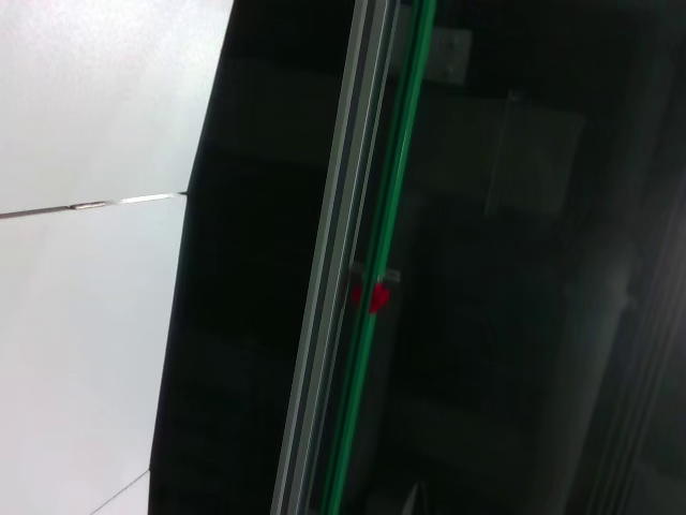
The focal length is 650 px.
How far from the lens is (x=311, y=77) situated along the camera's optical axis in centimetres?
200.0

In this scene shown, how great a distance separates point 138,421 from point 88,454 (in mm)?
95

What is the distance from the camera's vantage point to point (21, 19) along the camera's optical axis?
514 mm

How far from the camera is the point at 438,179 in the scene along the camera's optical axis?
6.630ft

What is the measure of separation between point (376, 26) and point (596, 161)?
0.73m

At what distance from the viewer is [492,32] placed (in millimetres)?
1900

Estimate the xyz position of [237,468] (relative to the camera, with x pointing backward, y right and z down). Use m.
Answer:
(-2.379, -0.357, 0.753)

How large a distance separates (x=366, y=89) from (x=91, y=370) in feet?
4.58

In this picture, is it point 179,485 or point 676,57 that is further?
point 179,485

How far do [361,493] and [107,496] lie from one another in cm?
168.4

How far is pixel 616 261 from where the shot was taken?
6.278 ft

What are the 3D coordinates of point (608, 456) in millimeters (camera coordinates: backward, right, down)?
(-2047, 845, 609)

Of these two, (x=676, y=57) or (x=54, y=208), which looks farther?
(x=676, y=57)

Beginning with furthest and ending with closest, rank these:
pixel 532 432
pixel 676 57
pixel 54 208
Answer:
pixel 532 432 → pixel 676 57 → pixel 54 208

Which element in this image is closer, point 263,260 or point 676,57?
point 676,57

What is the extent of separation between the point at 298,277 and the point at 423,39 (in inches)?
32.71

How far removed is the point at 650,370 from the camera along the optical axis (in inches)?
76.95

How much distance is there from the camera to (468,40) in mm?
1925

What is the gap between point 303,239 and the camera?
2115 millimetres

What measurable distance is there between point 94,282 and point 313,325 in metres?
1.44

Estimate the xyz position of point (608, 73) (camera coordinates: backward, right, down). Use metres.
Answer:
(-1.819, 0.751, -0.517)

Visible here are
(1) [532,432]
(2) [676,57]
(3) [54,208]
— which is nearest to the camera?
(3) [54,208]

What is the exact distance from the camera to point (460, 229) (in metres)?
2.03
